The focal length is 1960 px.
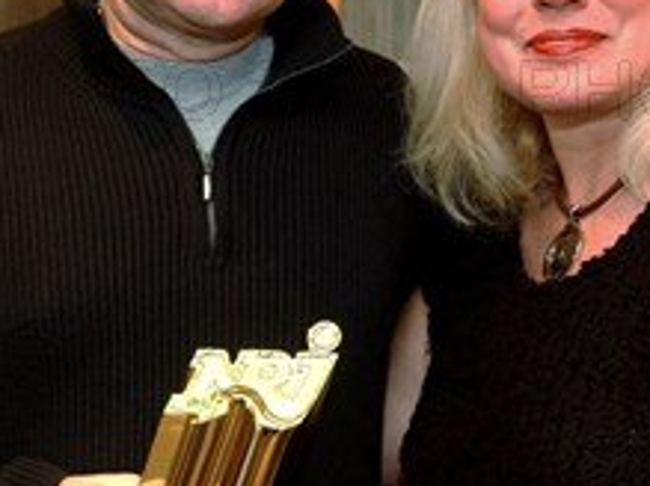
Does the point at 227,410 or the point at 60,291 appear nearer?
the point at 227,410

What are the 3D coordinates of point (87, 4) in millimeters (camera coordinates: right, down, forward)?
(-206, -208, 1691)

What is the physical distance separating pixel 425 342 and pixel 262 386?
52cm

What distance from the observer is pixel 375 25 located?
172 inches

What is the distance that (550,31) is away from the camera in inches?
56.6

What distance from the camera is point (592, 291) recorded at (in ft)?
4.75

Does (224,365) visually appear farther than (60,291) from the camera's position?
No

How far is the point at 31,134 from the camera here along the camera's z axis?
5.43ft

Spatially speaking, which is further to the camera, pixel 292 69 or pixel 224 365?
pixel 292 69

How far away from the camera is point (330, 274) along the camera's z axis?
65.3 inches

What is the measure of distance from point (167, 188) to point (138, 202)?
3 centimetres

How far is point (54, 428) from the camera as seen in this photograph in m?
1.61

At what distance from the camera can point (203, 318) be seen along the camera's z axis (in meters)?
1.61

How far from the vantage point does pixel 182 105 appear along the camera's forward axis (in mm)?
1715

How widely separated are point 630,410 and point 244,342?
1.17 ft

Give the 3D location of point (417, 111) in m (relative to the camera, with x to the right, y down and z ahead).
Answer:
(0.08, -0.12, 1.71)

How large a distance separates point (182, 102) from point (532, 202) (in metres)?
0.32

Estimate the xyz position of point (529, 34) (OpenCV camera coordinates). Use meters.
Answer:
(0.15, -0.15, 1.44)

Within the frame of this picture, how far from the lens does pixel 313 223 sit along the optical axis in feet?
5.48

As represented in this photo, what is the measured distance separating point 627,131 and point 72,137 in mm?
477

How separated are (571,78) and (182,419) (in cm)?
42
